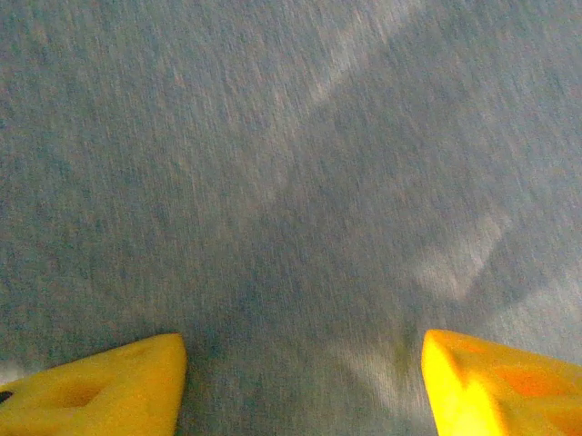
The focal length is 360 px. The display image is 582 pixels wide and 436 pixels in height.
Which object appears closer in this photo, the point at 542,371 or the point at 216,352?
the point at 542,371

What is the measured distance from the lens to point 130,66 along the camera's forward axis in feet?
0.269

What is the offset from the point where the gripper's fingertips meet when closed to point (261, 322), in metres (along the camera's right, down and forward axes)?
(-0.010, -0.007, 0.002)

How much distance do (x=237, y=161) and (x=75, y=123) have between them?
37 millimetres

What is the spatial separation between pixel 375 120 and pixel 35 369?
10.2 cm

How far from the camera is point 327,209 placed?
99 millimetres

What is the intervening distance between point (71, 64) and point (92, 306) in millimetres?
55

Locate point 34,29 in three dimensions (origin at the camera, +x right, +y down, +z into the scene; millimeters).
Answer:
(-54, -39, 73)

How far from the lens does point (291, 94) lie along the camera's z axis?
0.091 m

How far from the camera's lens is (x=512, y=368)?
0.069 metres

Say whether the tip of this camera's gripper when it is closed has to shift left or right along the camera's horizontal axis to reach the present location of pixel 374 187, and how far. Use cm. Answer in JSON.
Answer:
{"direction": "right", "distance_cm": 2.1}

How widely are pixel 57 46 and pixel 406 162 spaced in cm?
9.0

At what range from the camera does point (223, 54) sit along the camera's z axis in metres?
0.088

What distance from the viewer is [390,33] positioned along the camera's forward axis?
0.097 m

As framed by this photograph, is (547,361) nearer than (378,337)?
Yes

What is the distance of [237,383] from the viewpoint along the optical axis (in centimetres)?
9.3

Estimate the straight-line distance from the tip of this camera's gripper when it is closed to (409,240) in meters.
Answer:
0.045

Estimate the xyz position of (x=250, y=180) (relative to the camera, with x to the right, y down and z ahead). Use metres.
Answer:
(-0.012, -0.010, 0.092)

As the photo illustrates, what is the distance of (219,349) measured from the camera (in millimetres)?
93

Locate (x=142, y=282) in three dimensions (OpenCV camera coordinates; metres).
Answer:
(-0.038, 0.016, 0.088)

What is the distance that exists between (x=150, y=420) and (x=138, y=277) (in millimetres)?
32

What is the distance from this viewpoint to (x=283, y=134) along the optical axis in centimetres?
9.2

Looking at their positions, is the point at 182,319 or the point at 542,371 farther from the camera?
the point at 182,319

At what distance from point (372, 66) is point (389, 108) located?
12 mm
